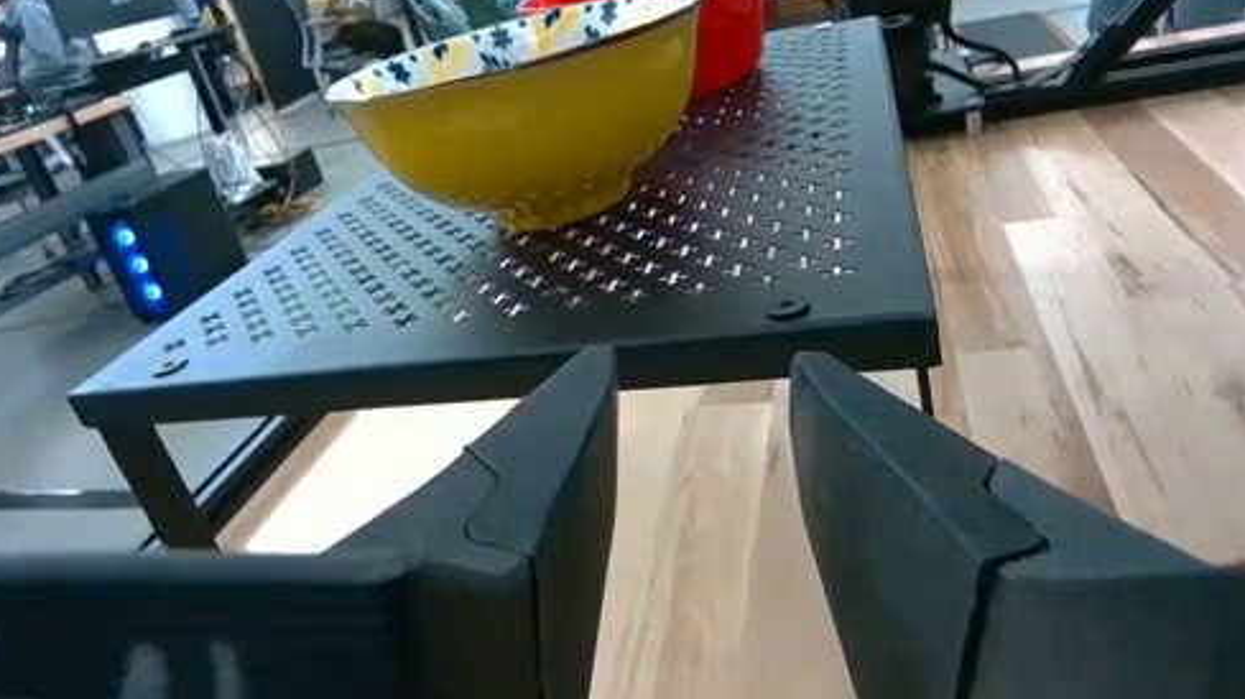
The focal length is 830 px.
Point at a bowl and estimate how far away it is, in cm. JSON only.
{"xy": [516, 116], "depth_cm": 22.5}
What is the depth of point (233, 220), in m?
3.67
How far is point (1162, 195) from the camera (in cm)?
53.0
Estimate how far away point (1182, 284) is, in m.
0.42
